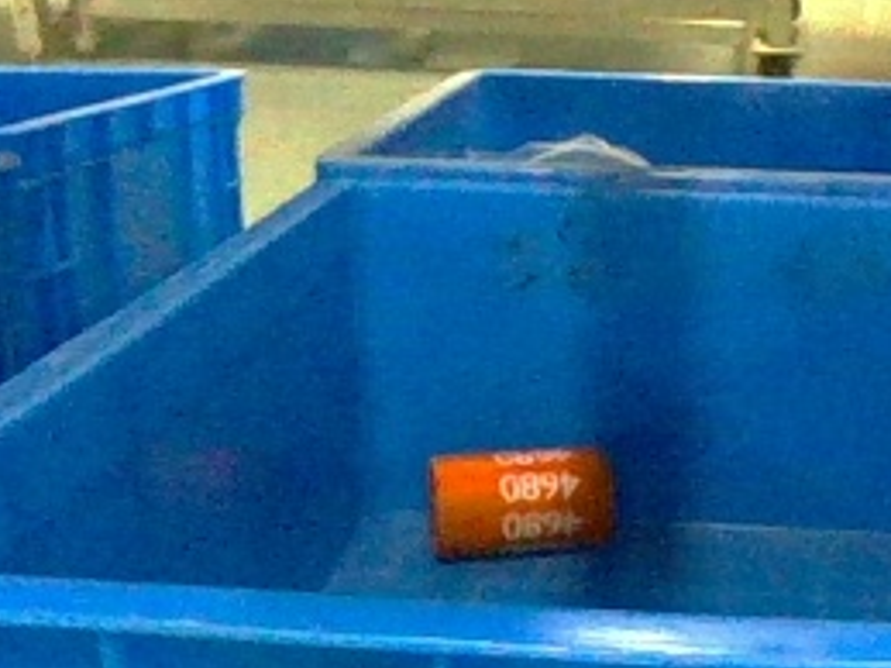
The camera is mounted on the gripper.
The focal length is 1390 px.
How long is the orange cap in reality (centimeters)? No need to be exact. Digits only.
8
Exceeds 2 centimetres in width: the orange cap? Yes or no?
yes
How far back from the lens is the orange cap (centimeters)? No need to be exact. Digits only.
60
